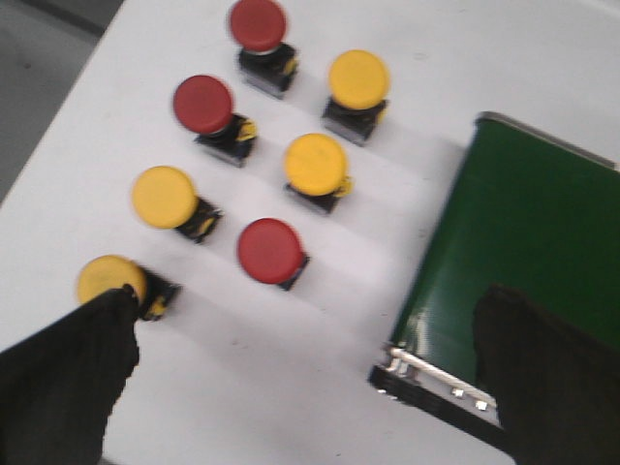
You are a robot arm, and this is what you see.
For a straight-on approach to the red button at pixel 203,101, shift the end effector 61 mm left and 34 mm up.
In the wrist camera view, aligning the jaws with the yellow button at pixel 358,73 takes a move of 32 mm right and 49 mm up.
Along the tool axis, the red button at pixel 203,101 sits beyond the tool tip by 196 mm.
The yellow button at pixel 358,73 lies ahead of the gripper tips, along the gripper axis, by 204 mm.
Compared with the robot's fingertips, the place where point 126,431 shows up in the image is lower.
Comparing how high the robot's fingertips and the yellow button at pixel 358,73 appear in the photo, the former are lower.
